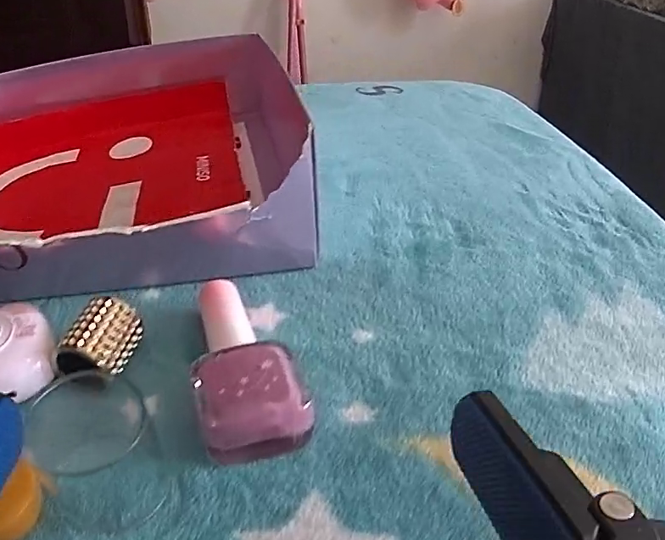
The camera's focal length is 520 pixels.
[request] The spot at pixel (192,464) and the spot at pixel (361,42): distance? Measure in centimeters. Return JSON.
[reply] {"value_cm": 130.2}
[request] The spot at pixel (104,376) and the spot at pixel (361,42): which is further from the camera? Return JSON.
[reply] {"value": "spot at pixel (361,42)"}
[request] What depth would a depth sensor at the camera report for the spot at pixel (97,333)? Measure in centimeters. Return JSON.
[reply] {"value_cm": 16.6}
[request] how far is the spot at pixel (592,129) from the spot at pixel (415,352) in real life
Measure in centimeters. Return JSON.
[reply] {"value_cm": 128.6}
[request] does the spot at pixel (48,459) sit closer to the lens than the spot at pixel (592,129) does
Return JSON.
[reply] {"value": true}
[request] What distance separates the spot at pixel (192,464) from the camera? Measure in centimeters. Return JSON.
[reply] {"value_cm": 15.1}
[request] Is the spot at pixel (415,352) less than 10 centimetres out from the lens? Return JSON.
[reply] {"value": false}
